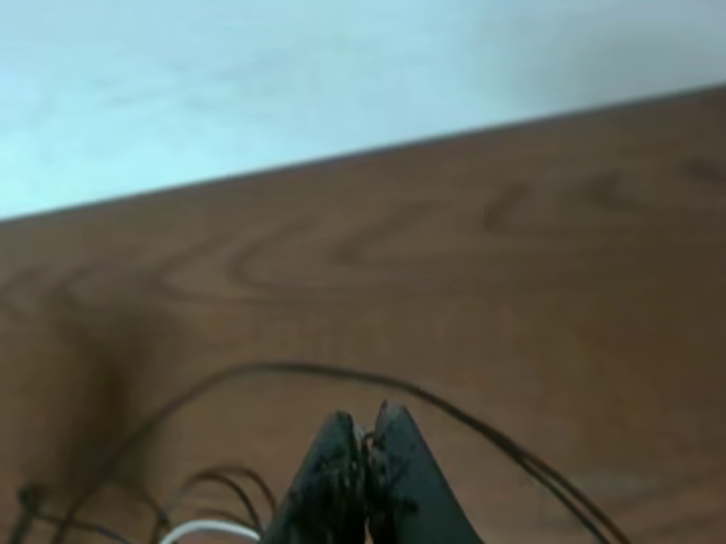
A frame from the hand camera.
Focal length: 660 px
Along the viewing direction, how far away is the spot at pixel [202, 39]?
around 484 mm
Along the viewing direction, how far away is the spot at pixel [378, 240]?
around 589 mm
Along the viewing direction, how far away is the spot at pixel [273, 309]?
around 596 mm
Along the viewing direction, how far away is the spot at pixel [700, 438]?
around 454 mm
